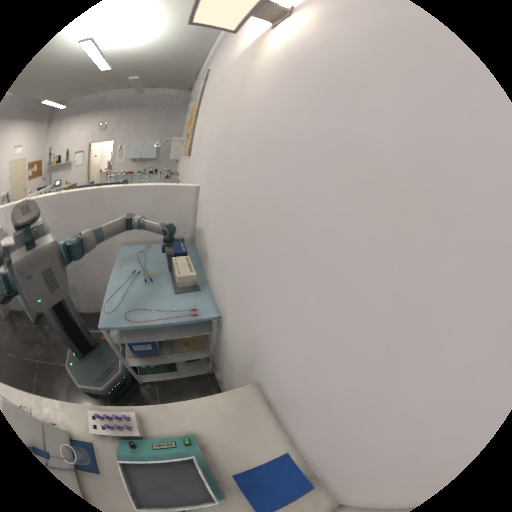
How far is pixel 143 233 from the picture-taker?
4.214 ft

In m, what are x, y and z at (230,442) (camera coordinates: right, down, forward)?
(-0.081, 0.594, 0.347)

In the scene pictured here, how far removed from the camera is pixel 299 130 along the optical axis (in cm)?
32.5

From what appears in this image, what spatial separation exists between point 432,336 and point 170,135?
685.8cm

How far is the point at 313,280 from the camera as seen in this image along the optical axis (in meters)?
0.33

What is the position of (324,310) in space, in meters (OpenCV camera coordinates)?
(0.128, 0.102, 0.309)

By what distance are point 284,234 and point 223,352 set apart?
35.05 inches

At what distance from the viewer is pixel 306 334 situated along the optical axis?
35.2cm

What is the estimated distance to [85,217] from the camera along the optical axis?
0.95 metres

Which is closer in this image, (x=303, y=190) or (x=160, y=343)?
(x=303, y=190)

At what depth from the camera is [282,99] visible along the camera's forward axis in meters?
0.35

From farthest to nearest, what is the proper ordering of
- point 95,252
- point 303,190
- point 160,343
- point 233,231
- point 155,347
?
point 95,252 > point 160,343 > point 155,347 > point 233,231 > point 303,190

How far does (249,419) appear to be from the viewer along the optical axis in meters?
0.43

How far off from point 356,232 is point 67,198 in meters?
1.77

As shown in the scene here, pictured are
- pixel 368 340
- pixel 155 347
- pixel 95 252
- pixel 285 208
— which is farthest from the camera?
pixel 95 252

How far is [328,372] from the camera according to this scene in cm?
28.9

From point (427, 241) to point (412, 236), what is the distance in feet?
0.07

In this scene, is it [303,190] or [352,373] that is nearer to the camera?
[352,373]

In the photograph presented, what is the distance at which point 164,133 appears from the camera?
4491 millimetres

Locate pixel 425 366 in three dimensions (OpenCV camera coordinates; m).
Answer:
(0.226, 0.147, 0.129)

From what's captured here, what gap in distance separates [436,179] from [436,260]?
9.8 centimetres

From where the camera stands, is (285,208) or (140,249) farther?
(140,249)

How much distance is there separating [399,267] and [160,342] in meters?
1.38
